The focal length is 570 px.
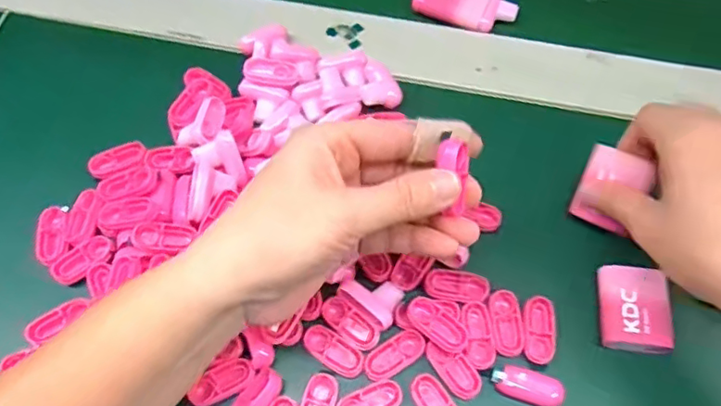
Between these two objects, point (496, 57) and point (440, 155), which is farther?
point (496, 57)

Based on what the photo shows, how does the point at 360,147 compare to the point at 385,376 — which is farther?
the point at 385,376

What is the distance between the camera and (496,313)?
0.305 meters

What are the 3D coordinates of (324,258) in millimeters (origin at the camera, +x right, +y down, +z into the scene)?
(-14, 22, 227)

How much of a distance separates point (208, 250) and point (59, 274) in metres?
0.138

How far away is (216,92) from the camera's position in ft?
1.178

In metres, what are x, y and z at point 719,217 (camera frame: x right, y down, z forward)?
(0.147, 0.006, 0.235)

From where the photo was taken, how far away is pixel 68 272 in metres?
0.316

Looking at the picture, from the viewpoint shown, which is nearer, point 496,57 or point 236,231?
point 236,231

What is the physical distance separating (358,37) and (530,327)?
222 millimetres

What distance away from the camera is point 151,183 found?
327 mm

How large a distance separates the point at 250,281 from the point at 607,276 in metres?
0.198

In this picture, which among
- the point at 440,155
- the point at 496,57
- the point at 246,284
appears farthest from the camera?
the point at 496,57

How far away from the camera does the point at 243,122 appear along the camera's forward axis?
13.31 inches

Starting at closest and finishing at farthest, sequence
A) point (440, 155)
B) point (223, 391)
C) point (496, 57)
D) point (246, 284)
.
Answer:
point (246, 284), point (440, 155), point (223, 391), point (496, 57)

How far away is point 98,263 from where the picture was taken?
0.318 meters

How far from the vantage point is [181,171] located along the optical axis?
33.5 centimetres

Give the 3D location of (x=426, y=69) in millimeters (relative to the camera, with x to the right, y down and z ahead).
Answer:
(44, -90, 385)

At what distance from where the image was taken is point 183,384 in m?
0.243

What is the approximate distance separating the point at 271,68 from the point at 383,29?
0.299 feet

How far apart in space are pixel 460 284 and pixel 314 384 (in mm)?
93

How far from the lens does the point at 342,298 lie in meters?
0.306
